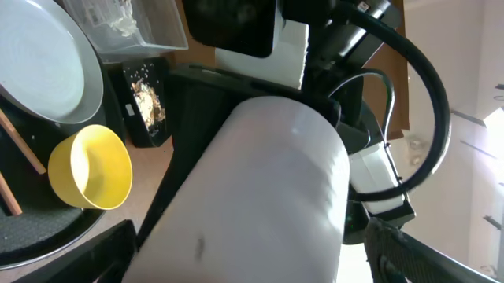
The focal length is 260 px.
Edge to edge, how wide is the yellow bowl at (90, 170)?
Approximately 114 mm.

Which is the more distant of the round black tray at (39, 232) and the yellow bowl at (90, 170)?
Probably the yellow bowl.

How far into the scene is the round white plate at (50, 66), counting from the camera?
The depth is 357 mm.

